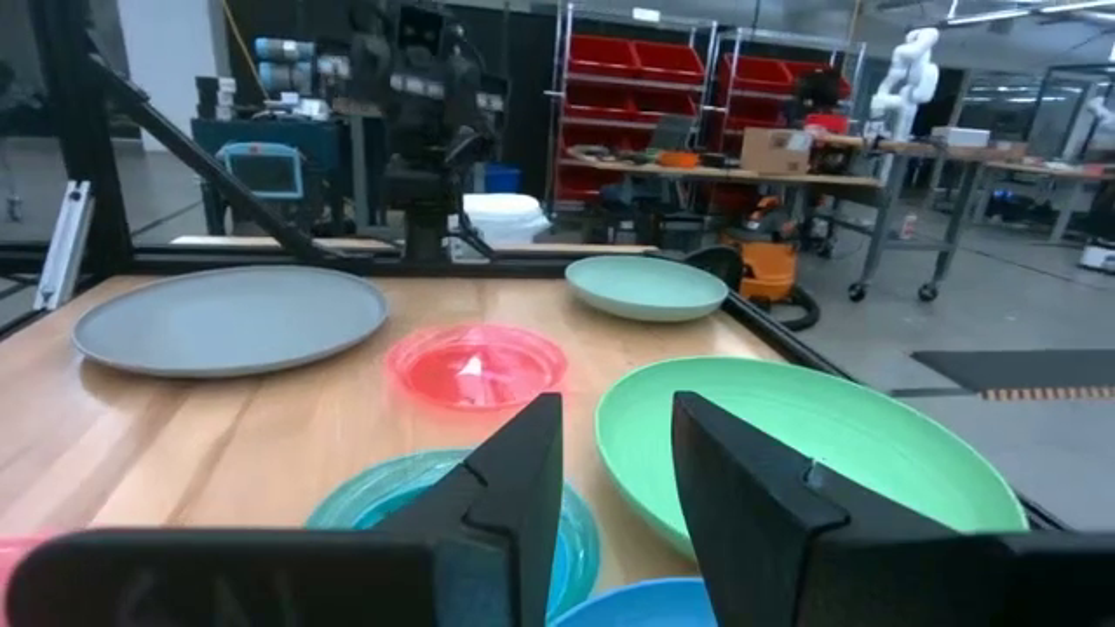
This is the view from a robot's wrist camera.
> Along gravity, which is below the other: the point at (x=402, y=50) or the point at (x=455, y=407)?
The point at (x=455, y=407).
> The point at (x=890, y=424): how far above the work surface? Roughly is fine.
3 cm.
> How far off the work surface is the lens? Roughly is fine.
23 cm.
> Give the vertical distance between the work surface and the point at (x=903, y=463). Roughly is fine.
2 cm.
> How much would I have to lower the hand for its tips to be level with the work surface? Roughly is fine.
18 cm.
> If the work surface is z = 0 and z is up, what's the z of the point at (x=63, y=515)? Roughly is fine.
0 cm.
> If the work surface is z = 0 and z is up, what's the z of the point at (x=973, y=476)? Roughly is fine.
4 cm.
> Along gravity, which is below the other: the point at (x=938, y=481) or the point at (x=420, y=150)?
The point at (x=938, y=481).
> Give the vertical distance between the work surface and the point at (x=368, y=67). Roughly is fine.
24 cm.
